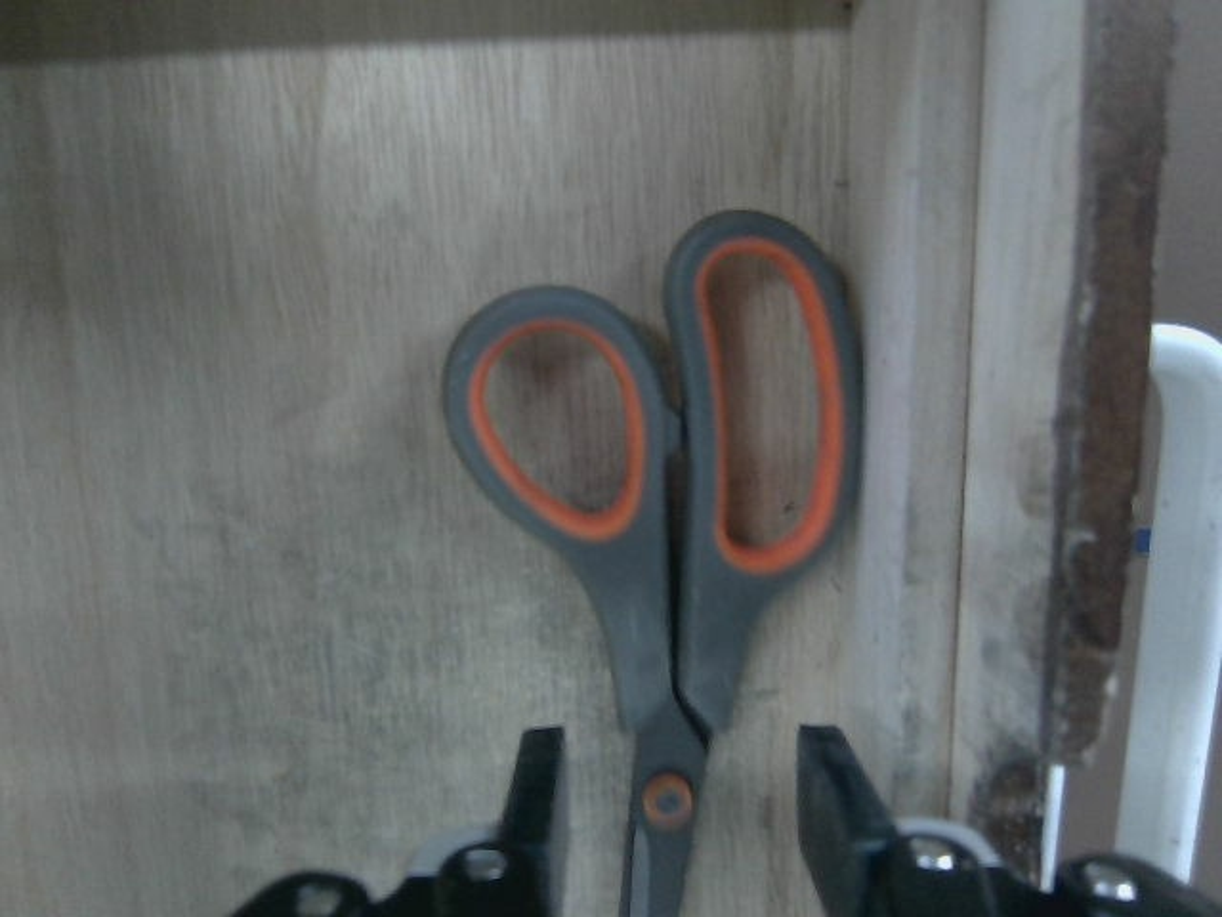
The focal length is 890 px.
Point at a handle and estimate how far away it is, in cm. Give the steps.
Pixel: (732, 577)
Edge pixels: (690, 471), (858, 465)
Span in the image = sqrt((858 - 690)^2 + (471 - 465)^2) = 168 px
Physical span ≈ 3.3 cm
Depth = focal length * physical span / span in the image = 890 * 3.3 / 168 = 17.5 cm
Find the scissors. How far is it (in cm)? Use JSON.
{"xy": [676, 648], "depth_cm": 18.5}
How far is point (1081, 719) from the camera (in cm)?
12.3
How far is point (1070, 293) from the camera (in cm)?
11.6
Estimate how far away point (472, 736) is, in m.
0.193
